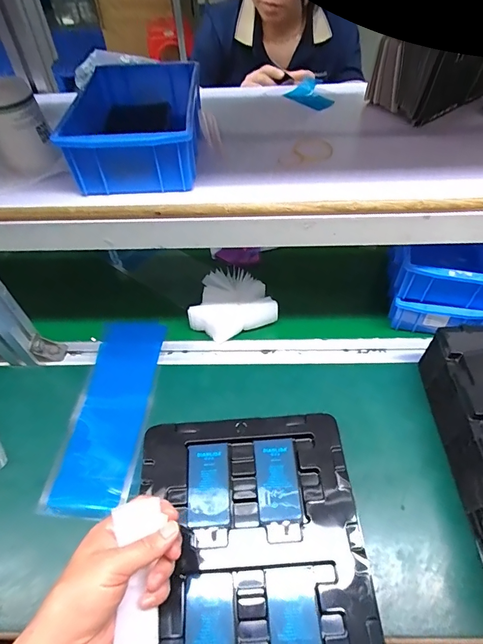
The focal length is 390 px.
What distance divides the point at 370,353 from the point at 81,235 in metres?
0.409

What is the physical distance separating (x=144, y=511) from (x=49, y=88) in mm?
623

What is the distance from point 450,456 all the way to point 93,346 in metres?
0.489

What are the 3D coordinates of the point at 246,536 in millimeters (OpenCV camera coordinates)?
(5, 212, 387)

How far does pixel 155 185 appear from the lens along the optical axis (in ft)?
1.303

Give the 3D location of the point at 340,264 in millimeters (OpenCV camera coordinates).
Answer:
(181, -106, 718)

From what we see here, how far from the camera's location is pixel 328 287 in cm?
74.0

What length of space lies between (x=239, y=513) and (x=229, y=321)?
25.4 centimetres

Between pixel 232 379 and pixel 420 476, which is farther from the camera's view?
pixel 232 379

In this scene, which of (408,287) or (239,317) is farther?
(239,317)

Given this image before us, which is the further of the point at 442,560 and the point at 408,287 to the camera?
the point at 408,287

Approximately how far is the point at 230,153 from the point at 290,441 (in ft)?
1.096

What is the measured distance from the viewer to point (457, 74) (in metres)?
0.455

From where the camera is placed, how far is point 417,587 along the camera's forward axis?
0.378 metres

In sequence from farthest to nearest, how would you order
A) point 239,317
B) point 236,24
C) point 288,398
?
point 236,24 > point 239,317 > point 288,398

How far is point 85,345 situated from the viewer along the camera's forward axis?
57.7 cm

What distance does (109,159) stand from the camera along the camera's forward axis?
37.0cm

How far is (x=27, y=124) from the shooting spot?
16.12 inches

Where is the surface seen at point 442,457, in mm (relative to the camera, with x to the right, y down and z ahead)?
(231, 155, 452)

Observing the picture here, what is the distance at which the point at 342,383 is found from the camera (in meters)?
0.492

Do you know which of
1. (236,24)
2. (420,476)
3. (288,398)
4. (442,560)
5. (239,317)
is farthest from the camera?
(236,24)

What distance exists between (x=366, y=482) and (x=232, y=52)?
0.916 metres

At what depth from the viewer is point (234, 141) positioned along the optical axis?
45.8 cm
